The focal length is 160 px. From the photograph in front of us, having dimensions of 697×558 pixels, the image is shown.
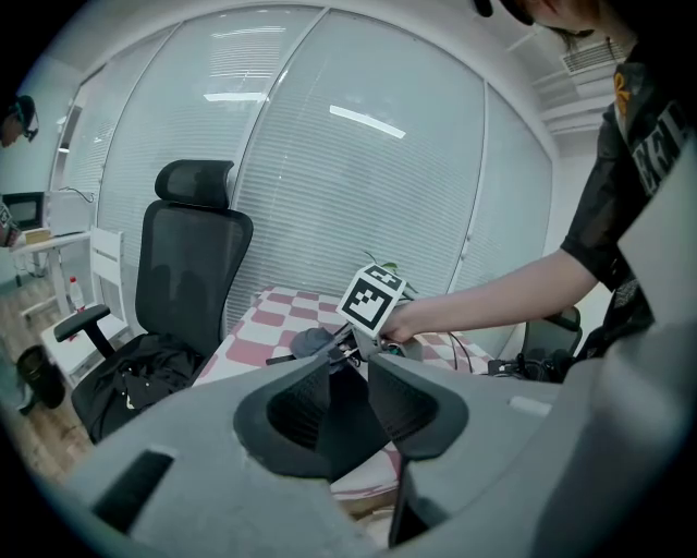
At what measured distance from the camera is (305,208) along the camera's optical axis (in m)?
0.61

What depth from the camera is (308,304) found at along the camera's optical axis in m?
0.56

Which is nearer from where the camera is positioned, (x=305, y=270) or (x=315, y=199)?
(x=315, y=199)

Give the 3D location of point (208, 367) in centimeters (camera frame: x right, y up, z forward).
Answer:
(-23.5, -15.3, 20.6)

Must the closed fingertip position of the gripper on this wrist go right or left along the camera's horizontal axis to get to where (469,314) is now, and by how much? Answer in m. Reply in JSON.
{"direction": "right", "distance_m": 0.158}

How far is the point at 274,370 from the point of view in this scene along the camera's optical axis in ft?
0.27

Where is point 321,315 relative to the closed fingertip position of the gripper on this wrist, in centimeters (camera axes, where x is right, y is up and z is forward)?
(-9.1, -6.8, 39.6)

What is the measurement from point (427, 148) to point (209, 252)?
99.2 centimetres

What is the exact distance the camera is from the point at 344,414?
0.659 ft

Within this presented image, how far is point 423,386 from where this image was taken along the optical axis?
0.06 m

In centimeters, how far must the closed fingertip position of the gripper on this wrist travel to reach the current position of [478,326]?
19.7

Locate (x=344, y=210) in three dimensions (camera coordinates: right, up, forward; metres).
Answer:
(-0.014, 0.269, 0.640)

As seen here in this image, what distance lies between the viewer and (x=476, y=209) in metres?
0.71

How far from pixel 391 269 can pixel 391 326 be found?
0.46 m

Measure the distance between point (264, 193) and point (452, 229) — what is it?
87.6 centimetres

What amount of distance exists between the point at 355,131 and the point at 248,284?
2.629ft

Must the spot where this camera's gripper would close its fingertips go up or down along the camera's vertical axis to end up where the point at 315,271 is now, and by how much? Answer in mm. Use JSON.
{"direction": "up", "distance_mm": 75}

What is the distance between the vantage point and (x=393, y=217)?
676 millimetres

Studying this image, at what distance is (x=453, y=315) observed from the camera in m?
0.20

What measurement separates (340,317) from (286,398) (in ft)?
1.52

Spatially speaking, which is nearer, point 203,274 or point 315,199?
point 203,274

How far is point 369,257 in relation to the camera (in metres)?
0.71

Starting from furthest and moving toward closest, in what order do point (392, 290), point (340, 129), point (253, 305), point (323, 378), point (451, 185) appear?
point (451, 185) → point (340, 129) → point (253, 305) → point (392, 290) → point (323, 378)

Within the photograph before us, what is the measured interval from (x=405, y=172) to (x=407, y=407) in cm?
80.1

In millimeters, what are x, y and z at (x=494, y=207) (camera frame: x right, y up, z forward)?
(854, 405, 726)

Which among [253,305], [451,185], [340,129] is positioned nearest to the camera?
[253,305]

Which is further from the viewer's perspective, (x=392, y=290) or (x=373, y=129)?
(x=373, y=129)
